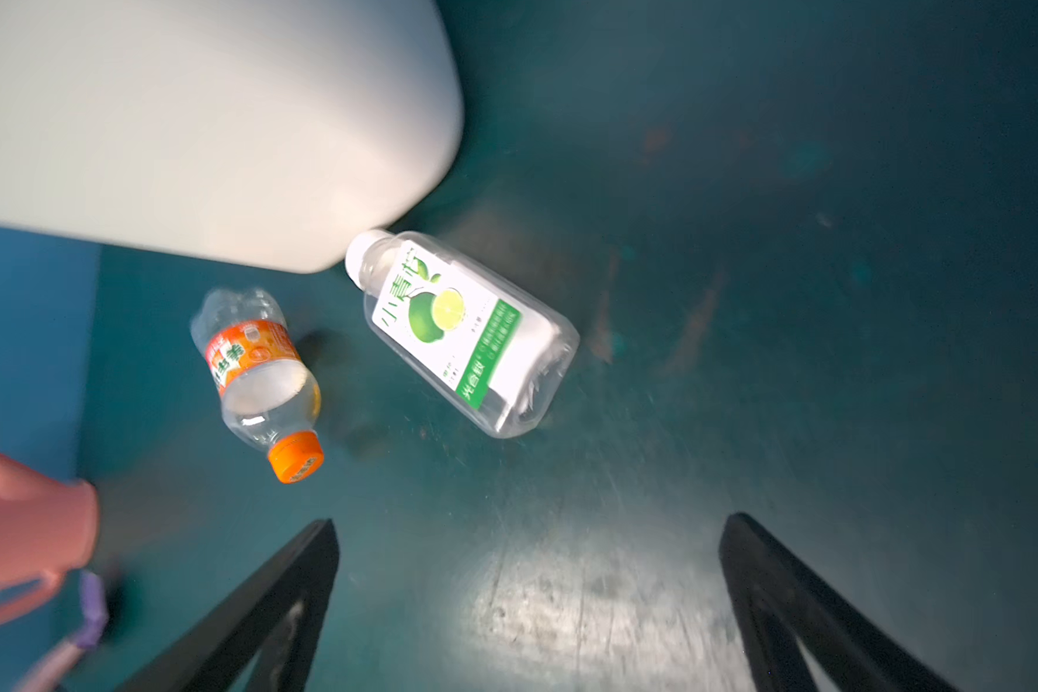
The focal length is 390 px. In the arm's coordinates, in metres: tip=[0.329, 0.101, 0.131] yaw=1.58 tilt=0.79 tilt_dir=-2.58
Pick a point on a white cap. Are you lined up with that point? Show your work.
White cap: pixel (361, 243)
Going straight down, the gripper lands at: (627, 461)
Offset right in the picture ~ -0.156 m
Offset up in the picture ~ 0.122 m
Picture right, in the arm's axes = (cos(yaw), sin(yaw)) = (cos(1.58), sin(1.58)) = (-0.009, 1.000)
Picture up, in the arm's axes = (-sin(yaw), cos(yaw)) = (-1.000, -0.009)
Move = offset right * picture right + offset up * picture up = -0.156 * (-0.009, 1.000) + 0.122 * (-1.000, -0.009) = (-0.121, -0.157) m
Goal = tip + move = (0.329, 0.101) + (-0.121, -0.157) = (0.208, -0.056) m
Distance to move = sqrt((-0.121)**2 + (-0.157)**2) = 0.198 m
Lined up (within 0.02 m)? 0.198 >= 0.02, so no
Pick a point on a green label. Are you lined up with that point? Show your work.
Green label: pixel (494, 340)
Going straight down, the gripper lands at: (627, 461)
Offset right in the picture ~ -0.052 m
Offset up in the picture ~ 0.056 m
Picture right, in the arm's axes = (cos(yaw), sin(yaw)) = (cos(1.58), sin(1.58)) = (-0.009, 1.000)
Picture up, in the arm's axes = (-sin(yaw), cos(yaw)) = (-1.000, -0.009)
Move = offset right * picture right + offset up * picture up = -0.052 * (-0.009, 1.000) + 0.056 * (-1.000, -0.009) = (-0.056, -0.053) m
Goal = tip + move = (0.329, 0.101) + (-0.056, -0.053) = (0.273, 0.048) m
Distance to move = sqrt((-0.056)**2 + (-0.053)**2) = 0.077 m
Lined up (within 0.02 m)? 0.077 >= 0.02, so no
